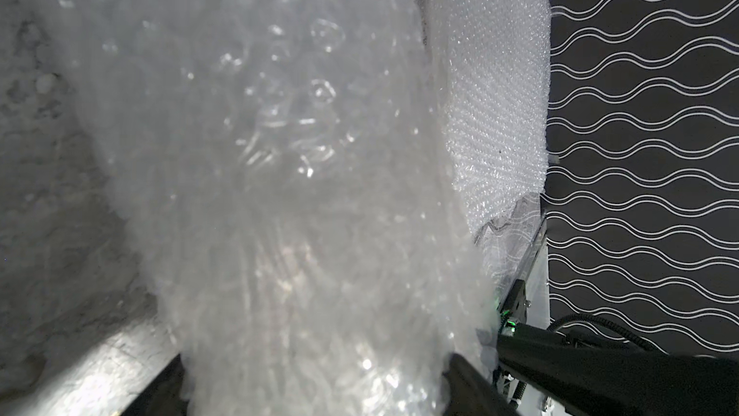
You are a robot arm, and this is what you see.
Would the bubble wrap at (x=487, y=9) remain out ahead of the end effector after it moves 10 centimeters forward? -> yes
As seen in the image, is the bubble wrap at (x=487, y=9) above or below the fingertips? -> above
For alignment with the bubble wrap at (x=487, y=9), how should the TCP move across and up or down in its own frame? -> right: 15.7 centimeters; up: 9.5 centimeters
